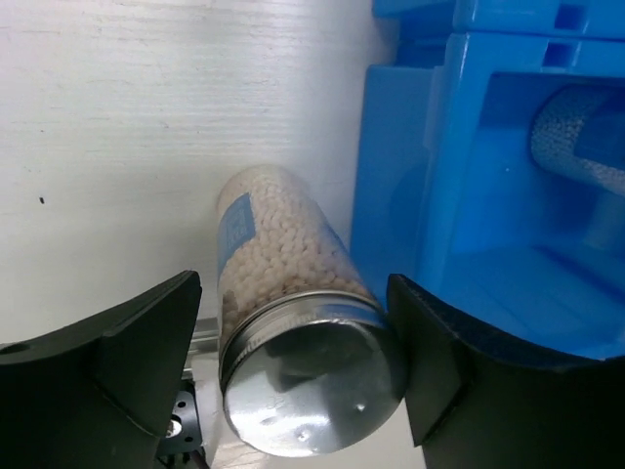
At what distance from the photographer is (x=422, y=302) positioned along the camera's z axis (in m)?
0.109

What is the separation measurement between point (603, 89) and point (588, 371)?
253 millimetres

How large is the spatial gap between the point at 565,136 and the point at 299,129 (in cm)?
16.5

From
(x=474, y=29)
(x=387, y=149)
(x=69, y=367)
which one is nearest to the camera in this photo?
(x=69, y=367)

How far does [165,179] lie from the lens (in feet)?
0.730

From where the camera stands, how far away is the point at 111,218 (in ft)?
0.739

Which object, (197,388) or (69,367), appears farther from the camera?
(197,388)

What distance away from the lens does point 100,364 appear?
0.079 m

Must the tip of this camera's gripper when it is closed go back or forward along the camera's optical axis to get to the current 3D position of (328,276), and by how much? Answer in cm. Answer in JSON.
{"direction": "back", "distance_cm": 2.7}

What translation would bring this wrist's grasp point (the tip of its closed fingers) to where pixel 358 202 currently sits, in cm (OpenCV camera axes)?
(4.0, -3.9, 9.6)

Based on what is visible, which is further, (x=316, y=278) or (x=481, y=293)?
(x=481, y=293)

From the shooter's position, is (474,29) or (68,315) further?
(68,315)

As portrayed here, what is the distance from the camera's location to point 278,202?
175 millimetres

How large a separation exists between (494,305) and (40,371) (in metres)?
0.236

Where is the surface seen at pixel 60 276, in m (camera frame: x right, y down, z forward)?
(-0.151, 0.023, 0.233)

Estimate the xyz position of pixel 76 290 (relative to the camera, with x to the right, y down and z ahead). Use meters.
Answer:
(-0.144, 0.033, 0.240)

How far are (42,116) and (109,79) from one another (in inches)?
1.56

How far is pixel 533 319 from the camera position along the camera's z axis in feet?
0.733

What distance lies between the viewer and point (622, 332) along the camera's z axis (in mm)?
216

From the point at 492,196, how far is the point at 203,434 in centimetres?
29.4

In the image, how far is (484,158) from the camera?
0.264 m

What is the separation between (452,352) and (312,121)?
0.579ft

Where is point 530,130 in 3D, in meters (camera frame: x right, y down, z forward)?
(0.155, -0.074, 0.261)

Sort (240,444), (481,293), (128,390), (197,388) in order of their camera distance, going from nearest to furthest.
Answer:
(128,390) → (481,293) → (197,388) → (240,444)

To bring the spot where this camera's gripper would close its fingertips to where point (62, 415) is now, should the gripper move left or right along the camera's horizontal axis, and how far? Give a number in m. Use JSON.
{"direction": "left", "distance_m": 0.038}

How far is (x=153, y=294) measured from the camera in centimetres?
11.5

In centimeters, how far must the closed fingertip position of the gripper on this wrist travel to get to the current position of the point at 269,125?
11.1
